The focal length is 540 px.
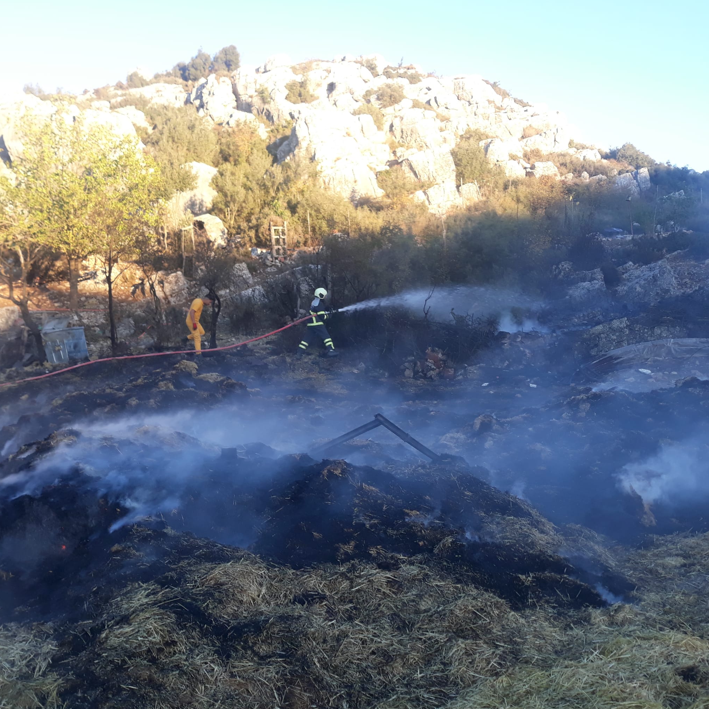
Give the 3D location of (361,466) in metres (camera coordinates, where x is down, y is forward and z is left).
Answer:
(1.50, 7.20, -0.10)

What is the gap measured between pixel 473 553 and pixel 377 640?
1.68 meters

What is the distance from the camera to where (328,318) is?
1437cm

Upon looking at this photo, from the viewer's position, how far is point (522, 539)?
560 centimetres

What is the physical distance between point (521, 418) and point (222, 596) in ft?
22.4

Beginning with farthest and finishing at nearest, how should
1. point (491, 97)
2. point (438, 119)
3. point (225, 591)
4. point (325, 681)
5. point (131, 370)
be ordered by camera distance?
point (491, 97), point (438, 119), point (131, 370), point (225, 591), point (325, 681)

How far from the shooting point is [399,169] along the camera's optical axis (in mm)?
30756

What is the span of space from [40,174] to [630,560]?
14.3m

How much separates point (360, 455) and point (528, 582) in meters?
3.88

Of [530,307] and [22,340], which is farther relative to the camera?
[530,307]

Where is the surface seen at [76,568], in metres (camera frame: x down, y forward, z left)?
(1.96, 4.93, 2.55)

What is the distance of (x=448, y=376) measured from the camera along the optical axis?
12.8m

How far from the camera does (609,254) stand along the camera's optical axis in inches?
787

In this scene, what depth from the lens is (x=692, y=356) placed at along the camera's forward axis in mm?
11361

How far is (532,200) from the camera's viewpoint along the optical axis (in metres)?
24.5

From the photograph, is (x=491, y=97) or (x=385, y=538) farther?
(x=491, y=97)

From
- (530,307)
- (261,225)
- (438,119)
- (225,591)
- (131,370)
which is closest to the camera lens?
(225,591)

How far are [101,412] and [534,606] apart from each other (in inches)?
298

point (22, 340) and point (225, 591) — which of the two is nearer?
point (225, 591)

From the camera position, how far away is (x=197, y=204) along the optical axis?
2469cm

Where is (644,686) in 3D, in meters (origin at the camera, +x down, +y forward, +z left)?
(2.05, 3.33, -1.79)

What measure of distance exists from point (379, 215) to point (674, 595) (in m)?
18.1

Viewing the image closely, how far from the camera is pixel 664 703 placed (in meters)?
3.21
